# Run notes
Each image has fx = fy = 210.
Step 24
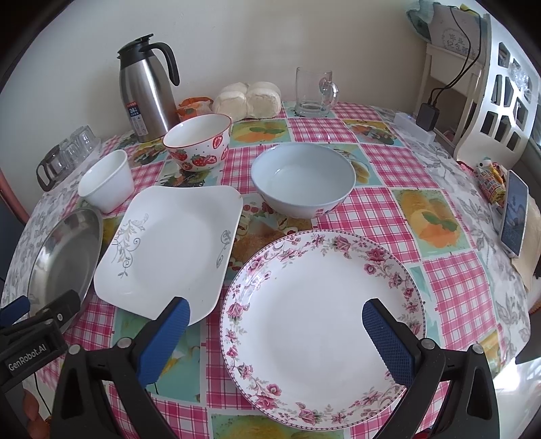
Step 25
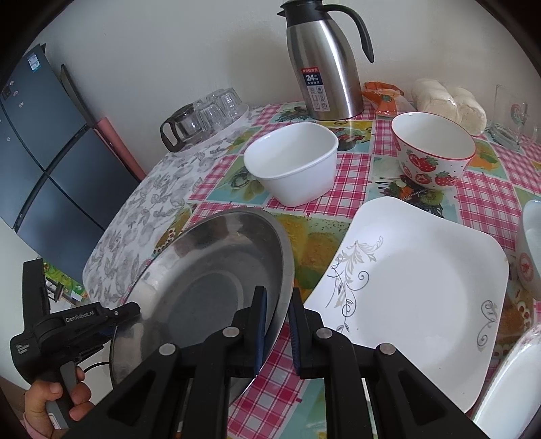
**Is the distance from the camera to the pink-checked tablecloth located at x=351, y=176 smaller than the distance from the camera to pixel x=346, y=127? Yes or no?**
Yes.

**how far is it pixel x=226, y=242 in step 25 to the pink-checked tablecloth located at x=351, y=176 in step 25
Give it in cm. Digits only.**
18.0

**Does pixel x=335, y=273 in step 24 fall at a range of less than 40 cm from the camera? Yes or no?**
Yes.

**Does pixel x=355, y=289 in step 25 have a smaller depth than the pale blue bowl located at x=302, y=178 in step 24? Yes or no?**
Yes.

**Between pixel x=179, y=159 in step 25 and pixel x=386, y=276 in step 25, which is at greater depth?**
pixel x=179, y=159 in step 25

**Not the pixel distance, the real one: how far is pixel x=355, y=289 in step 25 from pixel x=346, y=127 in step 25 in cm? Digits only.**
29.9

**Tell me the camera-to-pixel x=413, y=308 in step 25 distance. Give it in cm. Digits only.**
13.7

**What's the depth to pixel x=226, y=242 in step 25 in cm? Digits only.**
20.2

